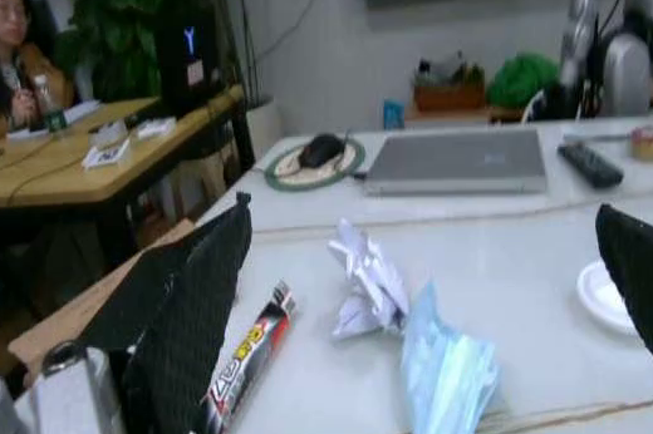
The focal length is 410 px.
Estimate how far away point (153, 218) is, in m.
2.749
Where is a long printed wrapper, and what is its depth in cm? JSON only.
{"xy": [251, 356], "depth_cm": 44.0}
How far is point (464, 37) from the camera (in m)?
2.420
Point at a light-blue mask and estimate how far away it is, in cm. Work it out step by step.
Location: (450, 369)
Edge pixels: (402, 376), (493, 389)
Span in pixels = √((493 − 402)² + (389 − 376)²) = 92 px
Real span ≈ 8.2 cm
Depth = focal length × real span / span in pixels = 410 × 8.2 / 92 = 36.5 cm
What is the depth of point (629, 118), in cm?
89.0
